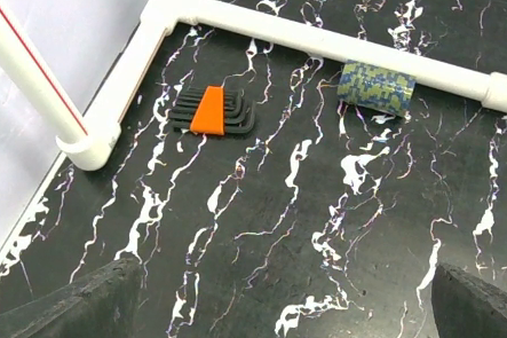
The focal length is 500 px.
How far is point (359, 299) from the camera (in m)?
0.41
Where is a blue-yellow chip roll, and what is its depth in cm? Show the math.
Position in the image: (377, 88)
Edges: (341, 80), (411, 97)
Size in the image = √((411 − 341)² + (97 − 80)²) = 72 px
True size ≈ 6.5 cm
Depth = focal length × true size ÷ size in the image = 500 × 6.5 ÷ 72 = 45.1 cm
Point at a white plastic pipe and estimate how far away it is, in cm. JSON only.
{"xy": [84, 138], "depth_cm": 40.8}
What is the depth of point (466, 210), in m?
0.44
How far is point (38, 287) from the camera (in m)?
0.42
